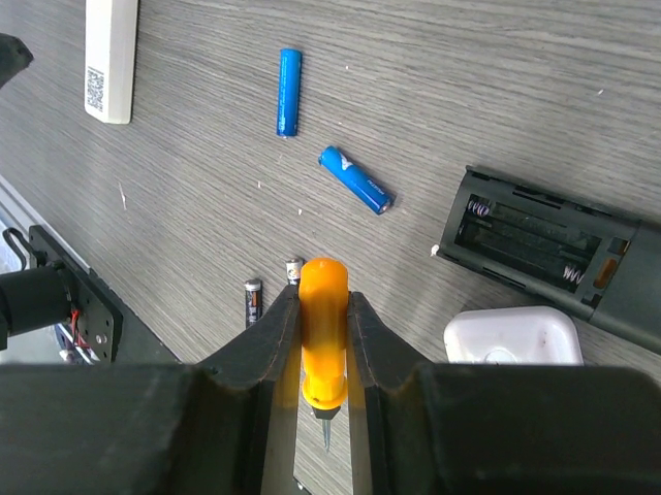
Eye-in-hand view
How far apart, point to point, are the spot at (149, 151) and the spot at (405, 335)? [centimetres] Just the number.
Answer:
23.5
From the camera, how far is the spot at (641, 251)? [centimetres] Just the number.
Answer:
12.5
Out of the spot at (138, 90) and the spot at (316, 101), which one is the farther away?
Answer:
spot at (138, 90)
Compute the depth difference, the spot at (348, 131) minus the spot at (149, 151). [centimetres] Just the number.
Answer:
-10.7
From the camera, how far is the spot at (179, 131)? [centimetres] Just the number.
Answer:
27.9
